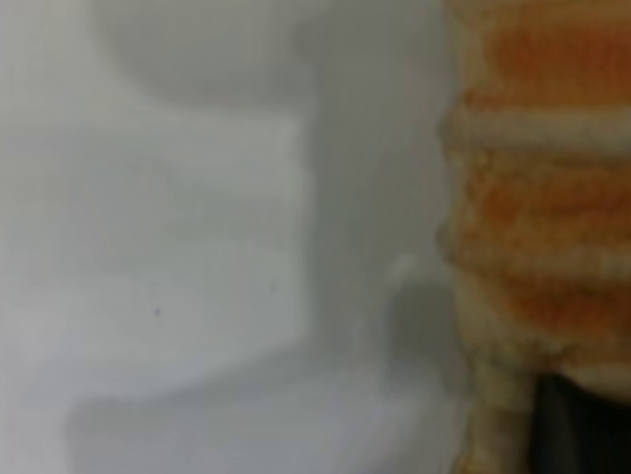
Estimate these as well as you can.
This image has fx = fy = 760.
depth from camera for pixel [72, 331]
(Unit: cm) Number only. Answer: 13.8
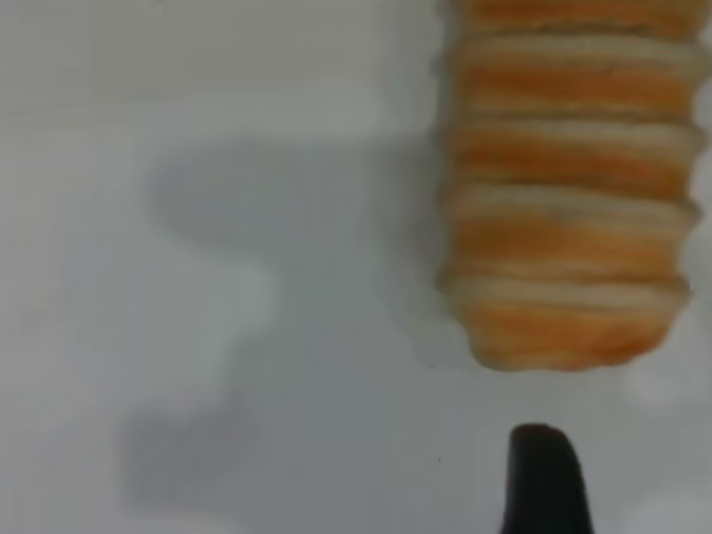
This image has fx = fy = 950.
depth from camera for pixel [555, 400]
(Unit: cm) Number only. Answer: 26.2
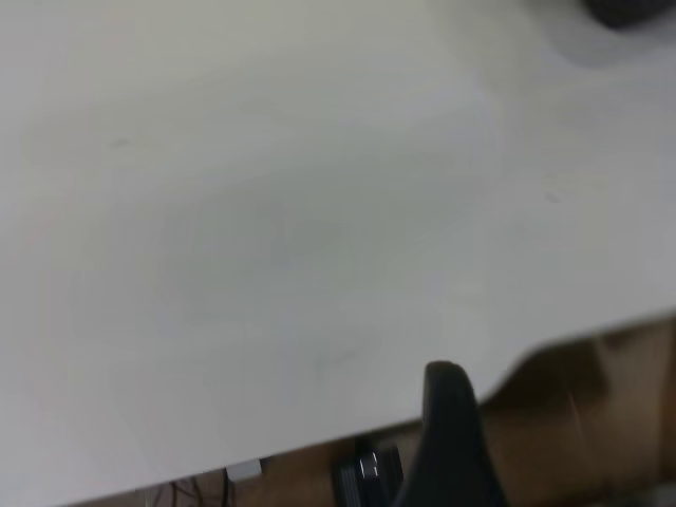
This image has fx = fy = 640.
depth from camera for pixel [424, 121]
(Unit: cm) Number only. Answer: 45.3
